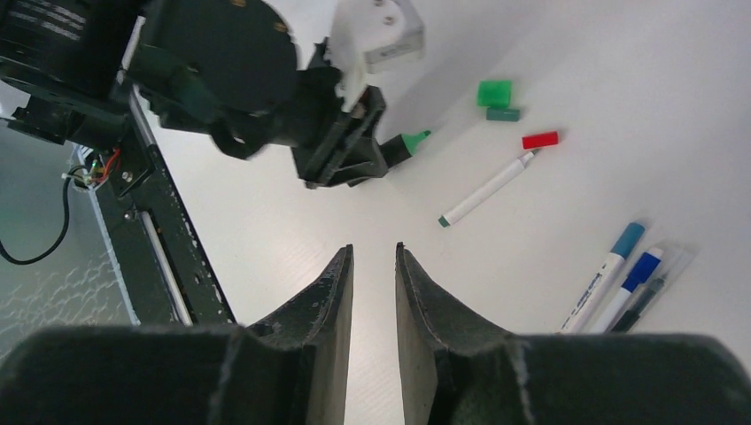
Suppose the blue cap at pixel (627, 243) stays put and the gripper edges left from the camera's view. Does the gap between them shrink?
No
Which side of the photo, top or bottom, should a crop start from so that the green cap at pixel (493, 92) disappears before the blue pen at pixel (650, 258)?
Top
If x increases rightward in the image, is the image x of the green cap at pixel (493, 92) minus the image x of the blue pen at pixel (650, 258) negative or positive?
Negative
With pixel columns counted from the left edge, is the centre column minus the green cap at pixel (493, 92)'s column positive or negative?
Negative
Which edge should a side-to-side scan start from, right or left, if the white pen at pixel (517, 166) is meant to come ahead of the blue pen at pixel (650, 258)?
Left
Which way does the white pen at pixel (517, 166) travel if it's shoved outward, away from the photo's middle, right or left?
Right
